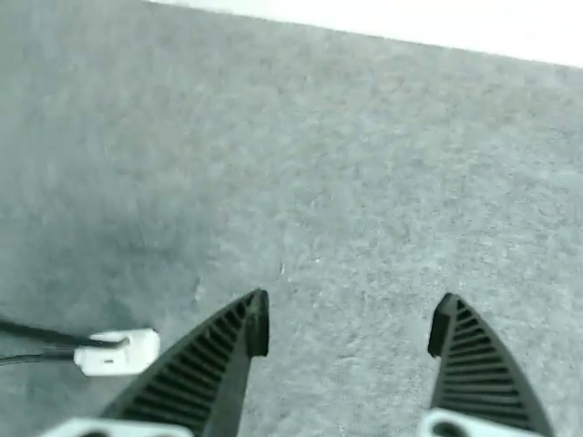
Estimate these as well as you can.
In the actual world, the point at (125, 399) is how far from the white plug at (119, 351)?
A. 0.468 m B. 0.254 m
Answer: B.
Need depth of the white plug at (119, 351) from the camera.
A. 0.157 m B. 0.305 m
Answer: B.
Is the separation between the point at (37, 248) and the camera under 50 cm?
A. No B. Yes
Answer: B.
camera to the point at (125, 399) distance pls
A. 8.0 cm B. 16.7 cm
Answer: A.
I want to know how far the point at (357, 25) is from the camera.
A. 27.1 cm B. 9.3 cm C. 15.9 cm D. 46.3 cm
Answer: D.
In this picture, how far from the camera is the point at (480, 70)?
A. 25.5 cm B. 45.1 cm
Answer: B.
